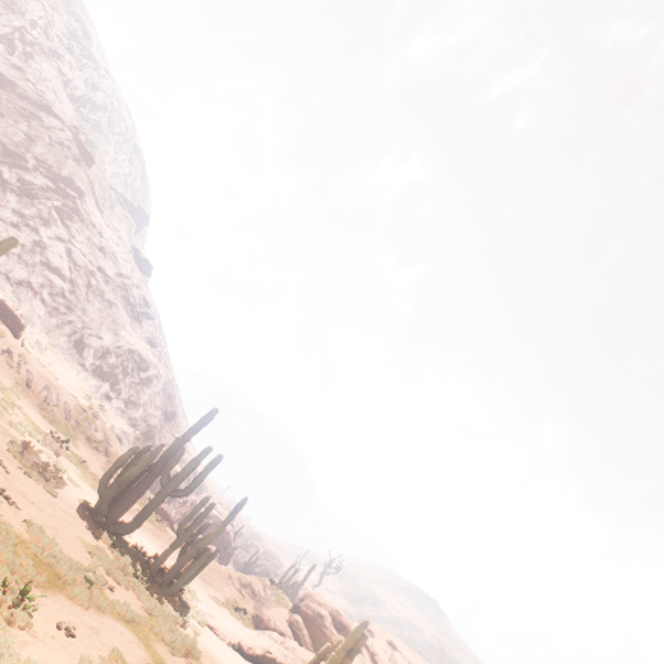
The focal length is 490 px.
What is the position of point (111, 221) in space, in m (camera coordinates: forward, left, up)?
(62.27, 27.22, 13.62)

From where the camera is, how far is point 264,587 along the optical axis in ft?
93.3

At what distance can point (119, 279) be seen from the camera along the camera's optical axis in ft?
181

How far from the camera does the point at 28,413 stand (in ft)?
79.0

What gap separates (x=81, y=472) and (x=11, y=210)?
3045cm

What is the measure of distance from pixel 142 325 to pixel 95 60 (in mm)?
46067

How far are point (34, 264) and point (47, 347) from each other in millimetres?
7950

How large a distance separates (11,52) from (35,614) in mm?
72895

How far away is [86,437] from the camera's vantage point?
2914cm

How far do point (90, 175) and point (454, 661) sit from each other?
84.2 metres

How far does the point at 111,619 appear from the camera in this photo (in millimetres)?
9733

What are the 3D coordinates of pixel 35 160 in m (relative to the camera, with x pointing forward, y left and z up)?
(49.72, 29.00, 16.75)

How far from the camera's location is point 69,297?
149ft

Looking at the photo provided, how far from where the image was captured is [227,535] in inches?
1822

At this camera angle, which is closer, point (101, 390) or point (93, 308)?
point (101, 390)

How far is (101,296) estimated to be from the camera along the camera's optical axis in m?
50.4

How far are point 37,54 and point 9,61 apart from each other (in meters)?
5.85

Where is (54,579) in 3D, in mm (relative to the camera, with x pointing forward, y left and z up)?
(9027, 5049, -4531)

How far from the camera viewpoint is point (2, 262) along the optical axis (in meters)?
39.4

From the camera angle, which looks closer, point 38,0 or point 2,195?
point 2,195

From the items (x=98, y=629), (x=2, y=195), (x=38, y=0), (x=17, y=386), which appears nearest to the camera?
(x=98, y=629)

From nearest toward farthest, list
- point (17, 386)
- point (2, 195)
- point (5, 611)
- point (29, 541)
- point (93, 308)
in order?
point (5, 611), point (29, 541), point (17, 386), point (2, 195), point (93, 308)

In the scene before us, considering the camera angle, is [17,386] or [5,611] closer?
[5,611]
